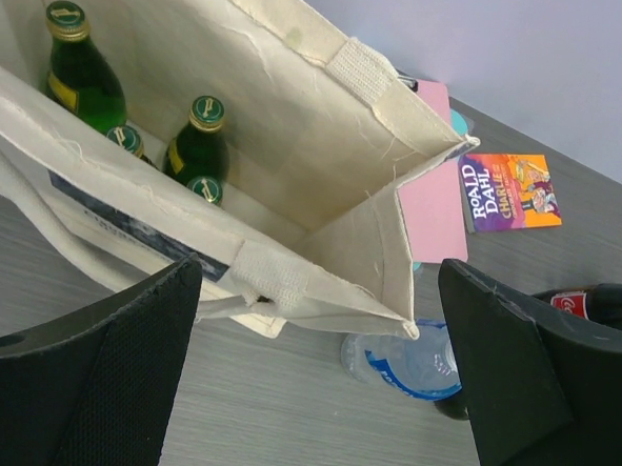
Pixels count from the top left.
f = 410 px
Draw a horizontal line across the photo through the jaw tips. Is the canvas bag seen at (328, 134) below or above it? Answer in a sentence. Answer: In the photo, the canvas bag seen at (328, 134) is above the jaw tips.
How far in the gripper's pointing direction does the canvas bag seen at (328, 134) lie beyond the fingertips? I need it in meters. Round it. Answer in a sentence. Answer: The gripper's remaining advance to be level with the canvas bag seen at (328, 134) is 0.17 meters.
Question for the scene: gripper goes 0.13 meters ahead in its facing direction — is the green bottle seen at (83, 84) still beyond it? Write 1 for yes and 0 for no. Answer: 1
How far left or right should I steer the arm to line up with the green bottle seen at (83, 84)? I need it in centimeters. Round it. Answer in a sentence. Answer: The left/right displacement of the green bottle seen at (83, 84) relative to the tool tip is 22 centimeters left.
